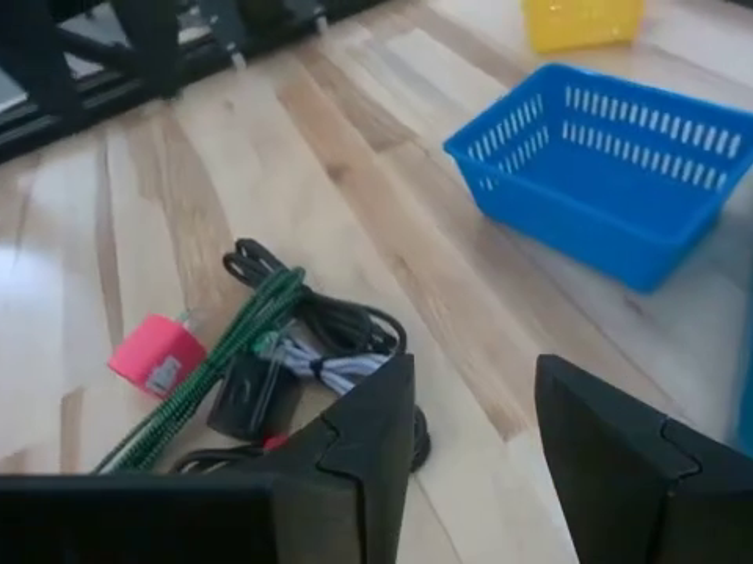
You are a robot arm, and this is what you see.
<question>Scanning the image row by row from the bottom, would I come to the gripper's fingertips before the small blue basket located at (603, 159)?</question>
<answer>yes</answer>
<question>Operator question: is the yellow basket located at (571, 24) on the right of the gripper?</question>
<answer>yes</answer>
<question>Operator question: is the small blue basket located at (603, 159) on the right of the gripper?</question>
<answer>yes</answer>
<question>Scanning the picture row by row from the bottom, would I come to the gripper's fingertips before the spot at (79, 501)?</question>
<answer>no</answer>
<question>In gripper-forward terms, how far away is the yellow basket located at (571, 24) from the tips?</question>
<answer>approximately 16.0 in</answer>
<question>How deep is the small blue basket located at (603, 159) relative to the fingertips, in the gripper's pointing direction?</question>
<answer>approximately 10.7 in</answer>
